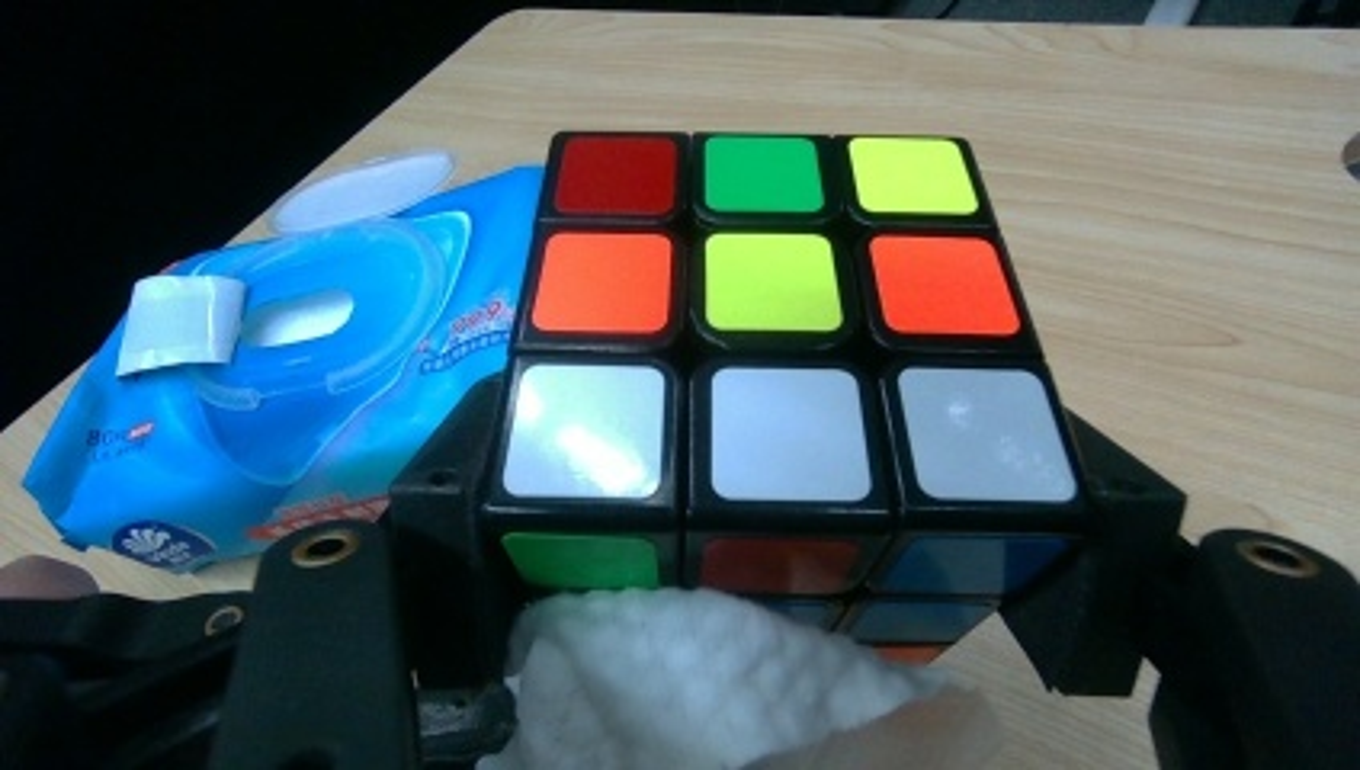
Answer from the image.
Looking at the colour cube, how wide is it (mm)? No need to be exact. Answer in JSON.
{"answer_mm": 62}
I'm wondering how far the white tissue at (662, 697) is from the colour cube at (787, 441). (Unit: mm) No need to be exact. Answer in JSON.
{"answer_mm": 30}
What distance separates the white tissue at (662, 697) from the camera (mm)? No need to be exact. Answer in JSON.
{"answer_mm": 73}
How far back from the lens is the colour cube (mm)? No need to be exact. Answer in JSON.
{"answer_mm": 73}
